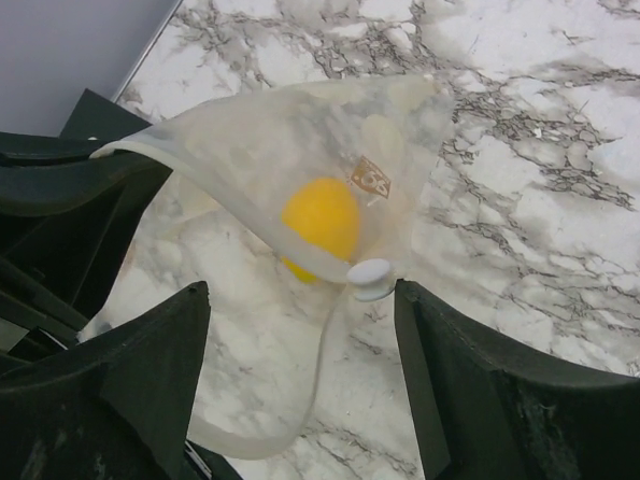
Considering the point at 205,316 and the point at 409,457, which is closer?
the point at 205,316

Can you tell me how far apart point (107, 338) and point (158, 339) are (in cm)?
1.2

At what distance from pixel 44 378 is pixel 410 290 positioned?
97 millimetres

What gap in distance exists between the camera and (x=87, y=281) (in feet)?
0.524

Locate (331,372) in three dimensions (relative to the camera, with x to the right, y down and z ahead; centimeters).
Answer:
(1.0, 11.7, 37.3)

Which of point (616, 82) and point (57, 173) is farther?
point (616, 82)

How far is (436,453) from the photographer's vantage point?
10.1 centimetres

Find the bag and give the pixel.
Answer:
[285, 150]

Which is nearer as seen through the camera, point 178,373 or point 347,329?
point 178,373

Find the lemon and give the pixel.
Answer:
(322,219)

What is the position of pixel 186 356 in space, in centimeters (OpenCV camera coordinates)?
(-3.9, 3.4, 12.2)

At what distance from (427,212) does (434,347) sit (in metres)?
0.281

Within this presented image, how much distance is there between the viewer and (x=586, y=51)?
345mm

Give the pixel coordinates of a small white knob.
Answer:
(369,279)

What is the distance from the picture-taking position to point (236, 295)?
42.4 centimetres

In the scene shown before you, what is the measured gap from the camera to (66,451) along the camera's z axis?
0.065 m

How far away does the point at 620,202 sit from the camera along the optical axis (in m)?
0.316

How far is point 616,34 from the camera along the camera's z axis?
0.339m

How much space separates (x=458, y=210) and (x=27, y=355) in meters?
0.315

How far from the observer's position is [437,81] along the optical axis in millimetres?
389
